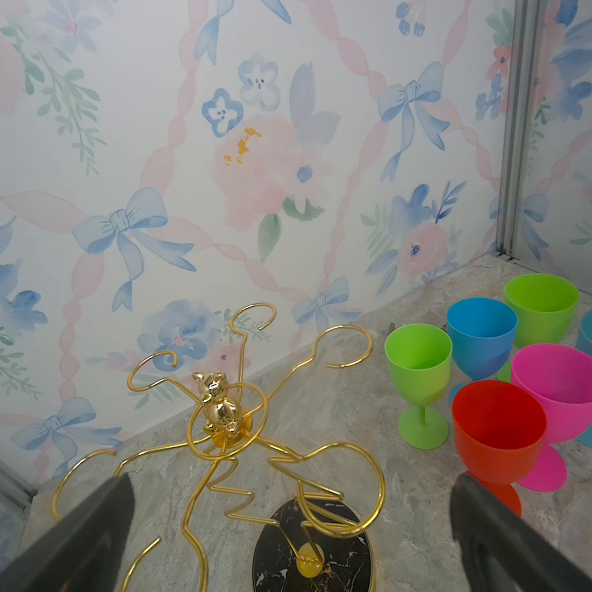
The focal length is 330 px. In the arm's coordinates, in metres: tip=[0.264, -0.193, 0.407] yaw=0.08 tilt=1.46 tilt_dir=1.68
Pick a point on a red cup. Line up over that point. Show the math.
Red cup: pixel (500, 420)
Spot straight below the gripper: below the picture
Gap right in the picture ≈ 0.184 m
Gap up in the picture ≈ 0.199 m
Picture right, in the arm's axes = (cos(yaw), sin(yaw)) = (cos(0.08), sin(0.08)) = (0.997, 0.080)
Picture up, in the arm's axes = (-sin(yaw), cos(yaw)) = (-0.080, 0.997)
Move = gap right × picture right + gap up × picture up = 0.184 × (0.997, 0.080) + 0.199 × (-0.080, 0.997) = (0.168, 0.213) m
Goal = tip + move = (0.264, -0.193) + (0.168, 0.213) = (0.432, 0.020) m
Distance to move = √(0.168² + 0.213²) = 0.271 m
Already lined up (within 0.02 m)? 0.271 ≥ 0.02, so no
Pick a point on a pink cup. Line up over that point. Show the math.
Pink cup: pixel (566, 379)
Spot straight below the gripper: below the picture
Gap right in the picture ≈ 0.272 m
Gap up in the picture ≈ 0.228 m
Picture right, in the arm's axes = (cos(yaw), sin(yaw)) = (cos(0.08), sin(0.08)) = (0.997, 0.080)
Picture up, in the arm's axes = (-sin(yaw), cos(yaw)) = (-0.080, 0.997)
Move = gap right × picture right + gap up × picture up = 0.272 × (0.997, 0.080) + 0.228 × (-0.080, 0.997) = (0.253, 0.249) m
Goal = tip + move = (0.264, -0.193) + (0.253, 0.249) = (0.517, 0.056) m
Distance to move = √(0.253² + 0.249²) = 0.355 m
Already lined up (within 0.02 m)? 0.355 ≥ 0.02, so no
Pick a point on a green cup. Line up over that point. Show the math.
Green cup: pixel (418, 346)
Spot straight below the gripper: below the picture
Gap right in the picture ≈ 0.130 m
Gap up in the picture ≈ 0.315 m
Picture right, in the arm's axes = (cos(yaw), sin(yaw)) = (cos(0.08), sin(0.08)) = (0.997, 0.080)
Picture up, in the arm's axes = (-sin(yaw), cos(yaw)) = (-0.080, 0.997)
Move = gap right × picture right + gap up × picture up = 0.130 × (0.997, 0.080) + 0.315 × (-0.080, 0.997) = (0.104, 0.324) m
Goal = tip + move = (0.264, -0.193) + (0.104, 0.324) = (0.368, 0.131) m
Distance to move = √(0.104² + 0.324²) = 0.340 m
Already lined up (within 0.02 m)? 0.340 ≥ 0.02, so no
